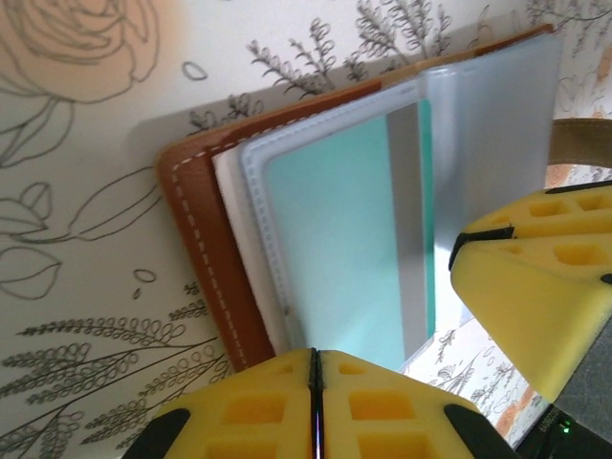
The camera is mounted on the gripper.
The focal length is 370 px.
point (399, 66) or point (75, 283) farther away = Point (399, 66)
the open card holder at (195, 249) or point (491, 373) farther away = Point (491, 373)
dist the open card holder at (195, 249) to the teal card at (336, 240) = 34 mm
depth margin the teal card at (336, 240) over point (104, 163) = 27 mm
point (491, 373)–point (473, 197) distance = 147 mm
point (399, 66) to point (413, 113) dist = 14 mm
Euclidean point (104, 163)–point (75, 283) = 22 mm
